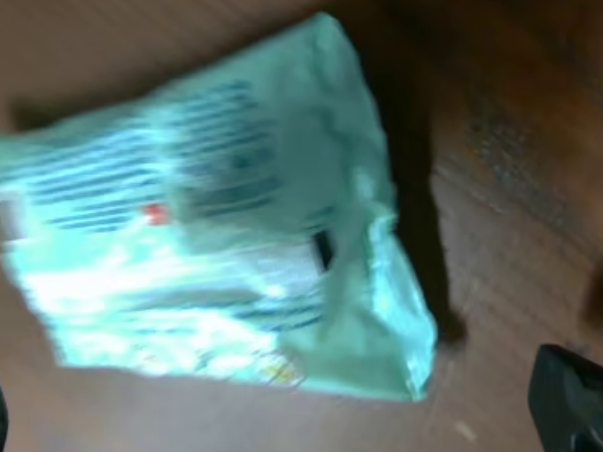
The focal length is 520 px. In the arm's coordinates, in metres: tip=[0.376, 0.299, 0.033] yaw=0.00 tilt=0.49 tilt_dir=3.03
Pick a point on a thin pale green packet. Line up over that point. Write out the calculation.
Thin pale green packet: at (191, 212)
Where the gripper would land: (303, 335)
Error right in the picture ≈ -0.024 m
Error up in the picture ≈ 0.026 m
Picture right, in the arm's axes = (cos(yaw), sin(yaw)) = (cos(0.00), sin(0.00)) = (1.000, 0.000)
Picture up, in the arm's axes = (-sin(yaw), cos(yaw)) = (0.000, 1.000)
Move = error right · picture right + error up · picture up = -0.024 · (1.000, 0.000) + 0.026 · (0.000, 1.000) = (-0.024, 0.026) m
Goal = tip + move = (0.376, 0.299) + (-0.024, 0.026) = (0.352, 0.325) m
Distance to move = √((-0.024)² + 0.026²) = 0.035 m
Already lined up (within 0.02 m)? 0.035 ≥ 0.02, so no
